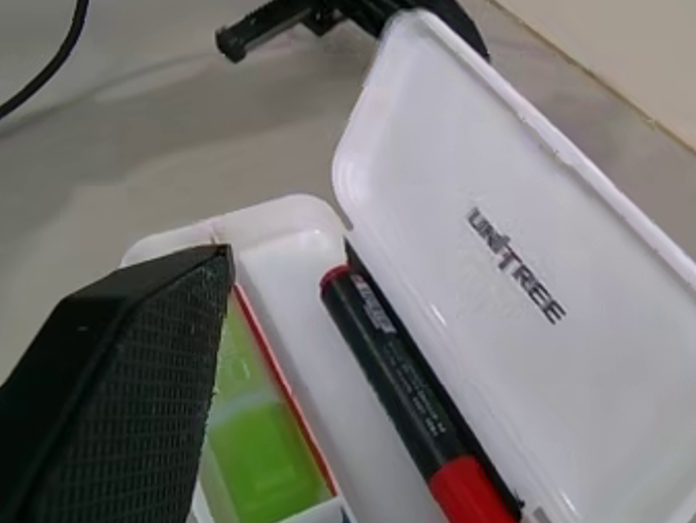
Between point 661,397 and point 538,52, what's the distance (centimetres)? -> 31.3 centimeters
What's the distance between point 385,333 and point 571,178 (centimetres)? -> 10.2 centimeters
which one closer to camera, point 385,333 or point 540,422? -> point 540,422
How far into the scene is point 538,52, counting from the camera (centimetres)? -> 46.6 centimeters
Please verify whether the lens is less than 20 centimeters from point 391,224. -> no
